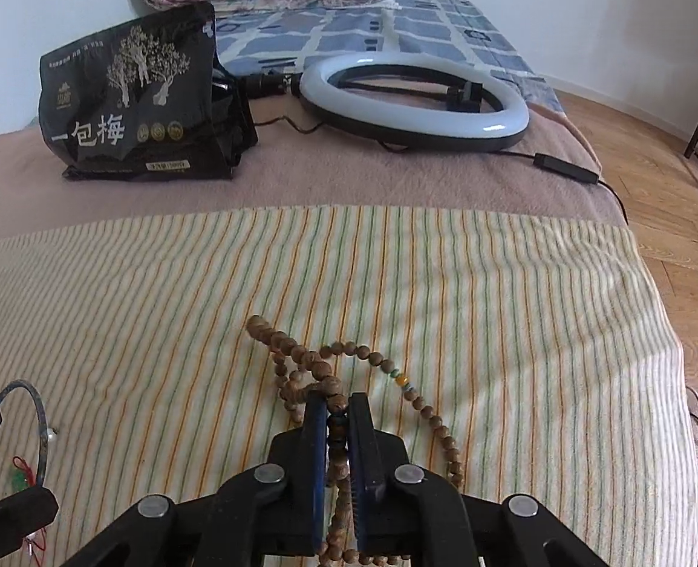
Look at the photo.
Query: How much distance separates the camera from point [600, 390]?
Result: around 0.176 meters
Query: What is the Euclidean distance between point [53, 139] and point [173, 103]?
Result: around 0.175 meters
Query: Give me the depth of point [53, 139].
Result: around 0.280 meters
